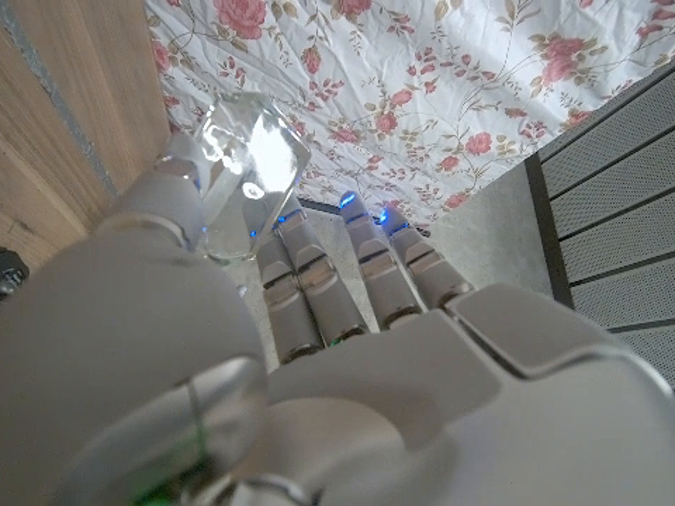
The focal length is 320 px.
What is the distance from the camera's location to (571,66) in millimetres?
541

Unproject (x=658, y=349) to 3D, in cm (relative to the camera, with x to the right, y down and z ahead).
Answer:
(109.3, 30.1, 103.8)

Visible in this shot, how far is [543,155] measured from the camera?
61.36 inches

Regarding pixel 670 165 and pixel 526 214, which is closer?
pixel 670 165

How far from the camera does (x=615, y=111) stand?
4.189 feet

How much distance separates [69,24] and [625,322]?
1621 mm

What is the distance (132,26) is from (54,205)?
278 millimetres

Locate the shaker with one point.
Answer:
[243, 162]

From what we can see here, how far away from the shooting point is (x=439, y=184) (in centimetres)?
88.9

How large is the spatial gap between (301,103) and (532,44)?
0.42 m

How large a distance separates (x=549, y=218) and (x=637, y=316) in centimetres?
52.6

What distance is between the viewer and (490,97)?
61.5 centimetres

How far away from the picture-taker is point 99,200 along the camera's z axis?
44.2 centimetres

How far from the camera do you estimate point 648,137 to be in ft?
3.80

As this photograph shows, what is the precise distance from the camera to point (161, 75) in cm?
60.8

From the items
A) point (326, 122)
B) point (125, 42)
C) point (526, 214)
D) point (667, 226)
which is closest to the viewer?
point (125, 42)

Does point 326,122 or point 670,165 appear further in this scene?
point 670,165

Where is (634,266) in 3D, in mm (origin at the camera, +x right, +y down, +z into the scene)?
(1101, 46, 1137)
